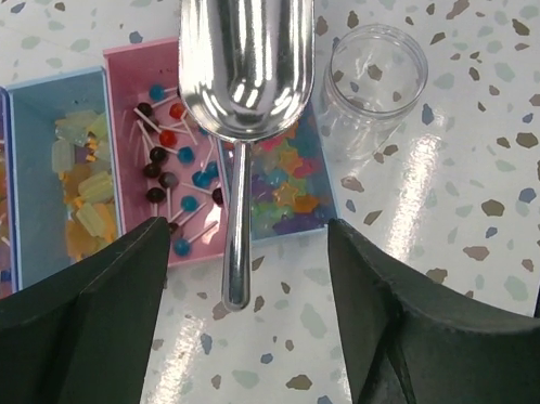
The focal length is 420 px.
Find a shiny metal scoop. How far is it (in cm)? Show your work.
Location: (247, 24)
Edges: (182, 100), (307, 103)
Size in pixels = sqrt((307 - 182)^2 + (103 - 100)^2) = 125 px
Physical size ≈ 5.7 cm
Distance from the camera = focal length * physical size / size in pixels = 420 * 5.7 / 125 = 19.2 cm
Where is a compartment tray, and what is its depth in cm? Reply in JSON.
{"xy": [26, 93], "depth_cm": 32.0}
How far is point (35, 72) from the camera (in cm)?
39.8
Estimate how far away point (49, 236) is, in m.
0.325
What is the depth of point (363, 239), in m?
0.127
